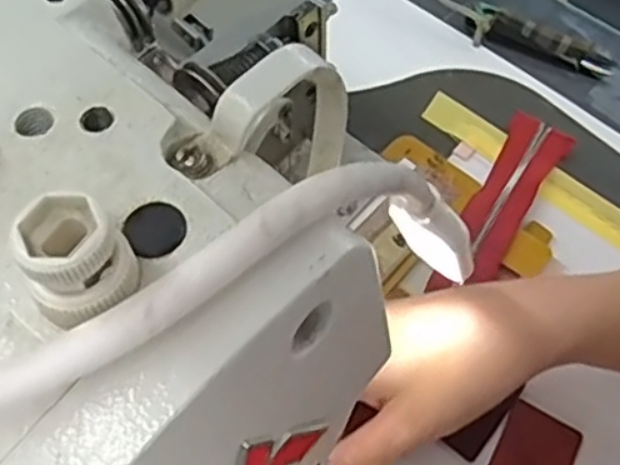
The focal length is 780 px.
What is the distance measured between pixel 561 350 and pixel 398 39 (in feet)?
0.88

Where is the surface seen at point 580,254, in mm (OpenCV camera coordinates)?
(154, 11, 446)

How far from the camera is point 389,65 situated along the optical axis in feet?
1.68

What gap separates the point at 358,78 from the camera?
50.6 centimetres

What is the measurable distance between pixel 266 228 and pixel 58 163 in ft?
0.17

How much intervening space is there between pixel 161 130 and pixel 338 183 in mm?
41

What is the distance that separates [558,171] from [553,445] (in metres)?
0.16

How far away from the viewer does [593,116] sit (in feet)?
1.61

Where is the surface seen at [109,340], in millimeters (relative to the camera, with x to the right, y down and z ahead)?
(-35, 18, 142)

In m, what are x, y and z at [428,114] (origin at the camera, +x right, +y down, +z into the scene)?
(0.076, -0.076, 0.496)

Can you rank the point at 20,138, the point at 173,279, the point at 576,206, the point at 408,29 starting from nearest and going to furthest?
the point at 173,279 < the point at 20,138 < the point at 576,206 < the point at 408,29

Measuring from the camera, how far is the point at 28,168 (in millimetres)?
170

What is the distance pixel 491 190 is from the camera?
1.533 ft

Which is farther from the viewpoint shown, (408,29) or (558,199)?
(408,29)

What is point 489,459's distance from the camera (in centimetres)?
39.3

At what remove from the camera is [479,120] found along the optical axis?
0.49m

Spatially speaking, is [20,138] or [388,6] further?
[388,6]

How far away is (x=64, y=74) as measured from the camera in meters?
0.18

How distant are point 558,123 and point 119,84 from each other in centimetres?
37.0

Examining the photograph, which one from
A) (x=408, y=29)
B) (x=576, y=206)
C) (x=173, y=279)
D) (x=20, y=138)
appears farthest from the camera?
(x=408, y=29)

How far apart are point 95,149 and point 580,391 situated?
30.9 cm

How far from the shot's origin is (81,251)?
0.444 feet
